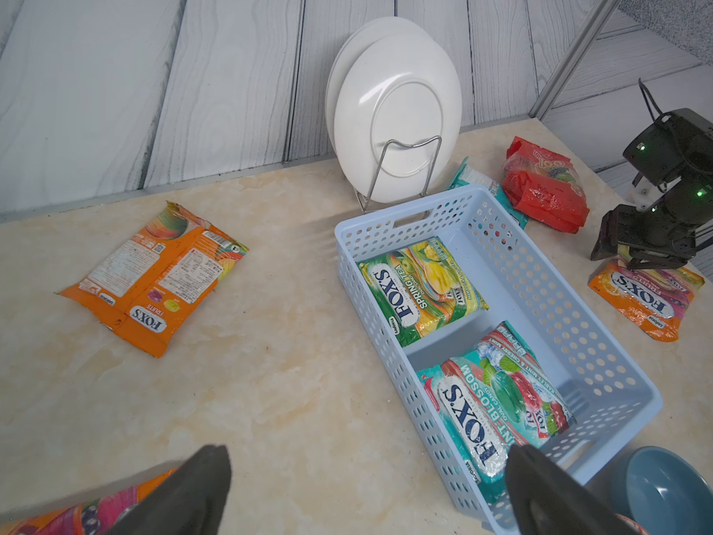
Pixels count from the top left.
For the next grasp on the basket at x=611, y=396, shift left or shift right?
I'd say right.

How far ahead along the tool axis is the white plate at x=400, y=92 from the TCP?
The white plate at x=400, y=92 is 0.365 meters ahead.

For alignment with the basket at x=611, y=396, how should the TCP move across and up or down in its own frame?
The alignment correction needed for the basket at x=611, y=396 in gripper coordinates is 0.311 meters right and 0.195 meters down.

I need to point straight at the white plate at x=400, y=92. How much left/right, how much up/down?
0.052 meters right and 0.117 meters up to line up with the white plate at x=400, y=92.

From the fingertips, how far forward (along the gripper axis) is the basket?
About 0.206 meters.

